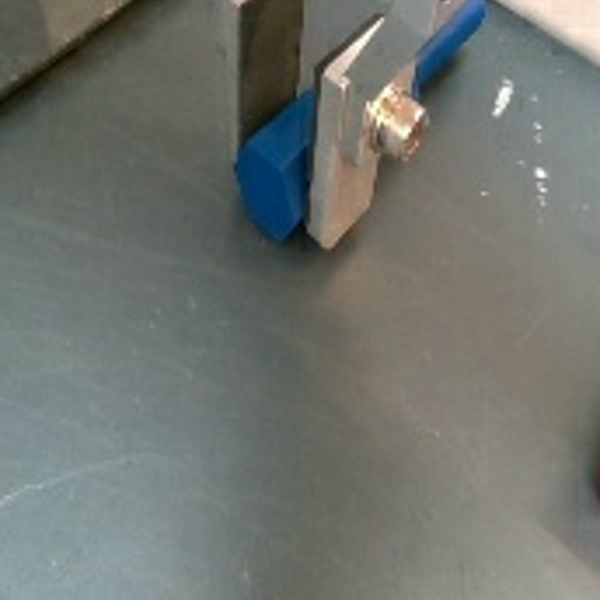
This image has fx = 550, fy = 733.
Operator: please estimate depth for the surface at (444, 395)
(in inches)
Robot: Approximately 5.2 in.
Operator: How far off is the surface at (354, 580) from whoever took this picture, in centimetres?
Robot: Somewhere near 11.0 cm.
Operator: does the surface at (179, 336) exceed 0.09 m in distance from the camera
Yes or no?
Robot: Yes.
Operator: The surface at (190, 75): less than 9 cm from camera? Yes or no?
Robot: No.
